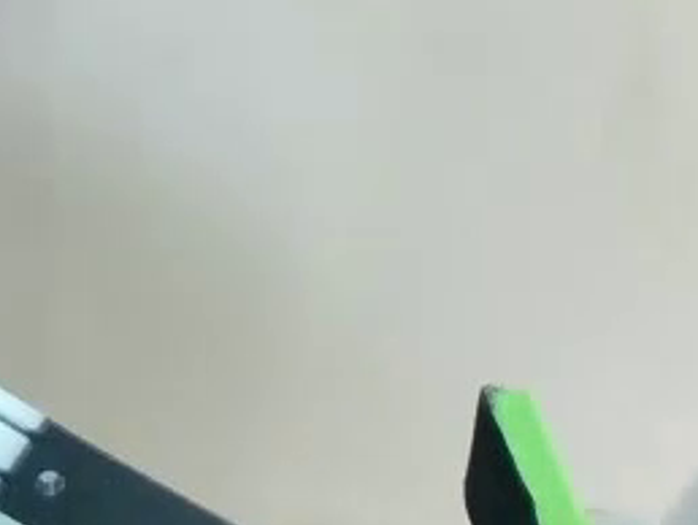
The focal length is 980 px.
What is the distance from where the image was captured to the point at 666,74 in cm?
42.1

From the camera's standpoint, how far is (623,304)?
44.5 centimetres

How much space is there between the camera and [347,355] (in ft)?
1.334

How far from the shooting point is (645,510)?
484 millimetres

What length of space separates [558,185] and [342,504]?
0.166 m

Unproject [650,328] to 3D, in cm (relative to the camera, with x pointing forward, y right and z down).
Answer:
(45.3, 14.4, 3.3)

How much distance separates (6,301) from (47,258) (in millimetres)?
23

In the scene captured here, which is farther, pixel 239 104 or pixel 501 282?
pixel 501 282

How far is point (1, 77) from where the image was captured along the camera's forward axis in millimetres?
334

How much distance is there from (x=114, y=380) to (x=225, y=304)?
5.3cm

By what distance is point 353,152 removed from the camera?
0.384 meters

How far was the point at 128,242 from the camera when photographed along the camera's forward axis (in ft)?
1.198

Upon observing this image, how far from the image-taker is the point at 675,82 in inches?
16.67

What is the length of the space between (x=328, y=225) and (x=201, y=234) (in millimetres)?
51

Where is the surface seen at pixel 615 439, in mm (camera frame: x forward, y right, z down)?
(464, 131, 87)

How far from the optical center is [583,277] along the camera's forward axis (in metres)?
0.433

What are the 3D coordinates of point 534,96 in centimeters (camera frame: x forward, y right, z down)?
(40.2, 7.9, -6.8)

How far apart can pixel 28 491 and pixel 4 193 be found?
0.233 m

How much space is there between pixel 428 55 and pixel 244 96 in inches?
3.00

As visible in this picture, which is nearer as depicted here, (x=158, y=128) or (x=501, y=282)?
(x=158, y=128)
